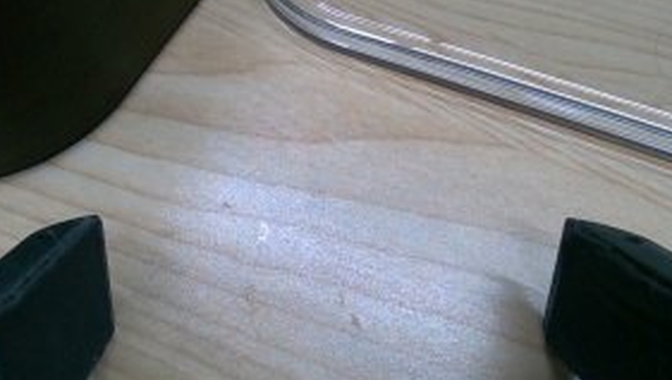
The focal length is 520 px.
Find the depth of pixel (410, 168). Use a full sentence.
As far as I can tell, pixel (410, 168) is 11.8cm from the camera.
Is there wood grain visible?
Yes, wood grain is visible on the surface.
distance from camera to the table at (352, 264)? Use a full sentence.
The distance from the camera to the table at (352, 264) is 10.5cm.
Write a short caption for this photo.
A gripper hovers over a wooden surface with a clear-edged object and a dark object near the top.
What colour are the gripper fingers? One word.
Black
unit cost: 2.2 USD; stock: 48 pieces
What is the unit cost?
2.2 USD
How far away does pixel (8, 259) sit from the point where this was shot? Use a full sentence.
The distance between the lens and pixel (8, 259) is 6.7cm.
